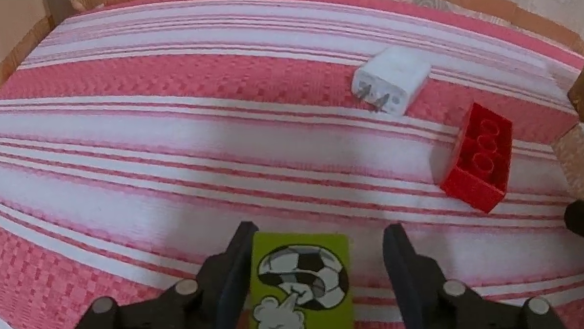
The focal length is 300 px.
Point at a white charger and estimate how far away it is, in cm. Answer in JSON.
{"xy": [392, 77], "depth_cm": 17.0}
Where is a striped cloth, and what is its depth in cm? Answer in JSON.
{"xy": [153, 126], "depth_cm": 16.1}
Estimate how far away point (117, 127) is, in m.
0.16
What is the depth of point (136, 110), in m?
0.17
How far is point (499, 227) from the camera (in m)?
0.14
